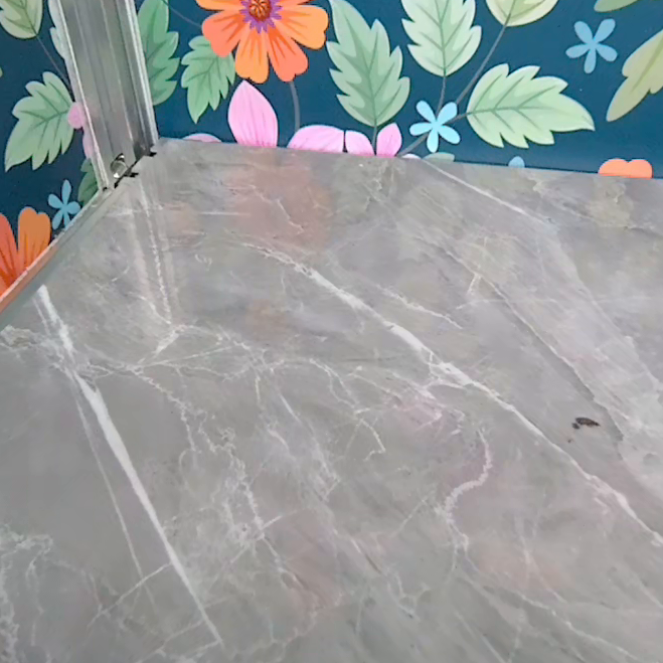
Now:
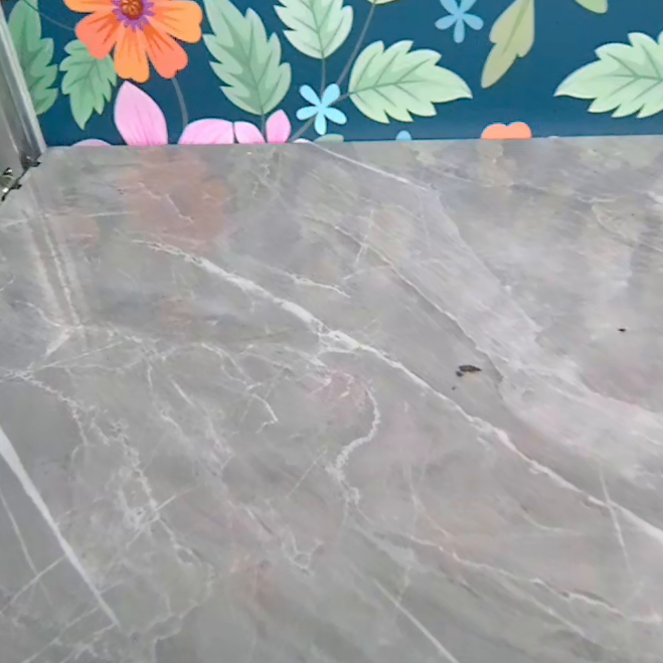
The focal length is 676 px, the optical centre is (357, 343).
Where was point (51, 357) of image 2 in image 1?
[162, 355]
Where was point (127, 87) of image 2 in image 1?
[244, 86]
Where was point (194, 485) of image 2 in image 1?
[299, 507]
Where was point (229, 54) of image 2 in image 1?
[350, 63]
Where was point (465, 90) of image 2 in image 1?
[588, 121]
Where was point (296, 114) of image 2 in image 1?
[409, 129]
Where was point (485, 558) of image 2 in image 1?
[601, 631]
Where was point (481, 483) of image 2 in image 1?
[597, 547]
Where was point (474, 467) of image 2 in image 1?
[590, 528]
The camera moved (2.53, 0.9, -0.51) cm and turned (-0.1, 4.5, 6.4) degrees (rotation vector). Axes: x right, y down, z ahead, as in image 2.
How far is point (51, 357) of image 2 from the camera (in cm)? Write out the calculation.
Match in image 1: (162, 355)
Lens distortion: small
Without the rotation = (162, 355) rotated by (0.1, -4.5, -6.4) degrees = (106, 379)
Shift in x = 106 - 51 = 55 px
Pixels from centre = 106 - 357 = -251 px
Depth = (focal length * move right - pixels from centre * move ahead) / shift = (676 * 2.53 - (-251) * (-0.51)) / 55 = (1710.28 - 128.01) / 55 = 1582.27 / 55 = 28.8 cm
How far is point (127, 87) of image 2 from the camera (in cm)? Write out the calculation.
Match in image 1: (244, 86)
Lens distortion: small, but non-square pixels can throw off triangulation
Depth by eye ~ 45.1 cm
